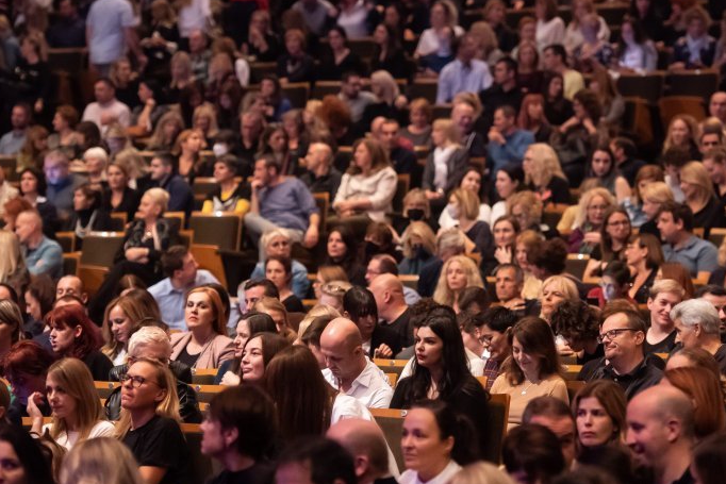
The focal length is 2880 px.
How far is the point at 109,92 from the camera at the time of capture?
70.2 feet

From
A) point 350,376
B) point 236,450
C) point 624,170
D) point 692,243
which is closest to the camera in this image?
point 236,450

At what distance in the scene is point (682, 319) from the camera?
10.5 m

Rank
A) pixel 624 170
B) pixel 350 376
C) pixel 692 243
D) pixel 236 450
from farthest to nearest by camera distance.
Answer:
pixel 624 170 > pixel 692 243 > pixel 350 376 > pixel 236 450

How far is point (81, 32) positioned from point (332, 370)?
13917 millimetres

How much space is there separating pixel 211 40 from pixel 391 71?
1.52 m

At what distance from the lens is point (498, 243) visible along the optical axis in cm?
1556

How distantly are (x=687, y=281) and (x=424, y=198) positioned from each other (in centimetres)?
468

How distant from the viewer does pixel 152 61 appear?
74.1ft

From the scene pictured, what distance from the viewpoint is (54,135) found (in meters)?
21.1

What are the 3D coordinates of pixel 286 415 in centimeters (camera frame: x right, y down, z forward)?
(-23, 53, 876)

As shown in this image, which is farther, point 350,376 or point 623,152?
point 623,152

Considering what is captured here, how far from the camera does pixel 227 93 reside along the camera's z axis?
67.0 ft

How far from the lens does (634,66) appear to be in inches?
806

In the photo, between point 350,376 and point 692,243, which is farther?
point 692,243

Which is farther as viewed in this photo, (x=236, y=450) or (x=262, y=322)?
(x=262, y=322)

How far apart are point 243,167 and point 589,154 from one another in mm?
2187

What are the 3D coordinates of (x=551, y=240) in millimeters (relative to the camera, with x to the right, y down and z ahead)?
(929, -5, 14183)

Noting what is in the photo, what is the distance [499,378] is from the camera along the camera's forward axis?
1049cm

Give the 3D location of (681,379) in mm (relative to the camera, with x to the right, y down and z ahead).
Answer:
(904, 389, 8179)

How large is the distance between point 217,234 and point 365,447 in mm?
9673

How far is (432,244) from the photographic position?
1568 centimetres

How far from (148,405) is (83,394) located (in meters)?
0.44
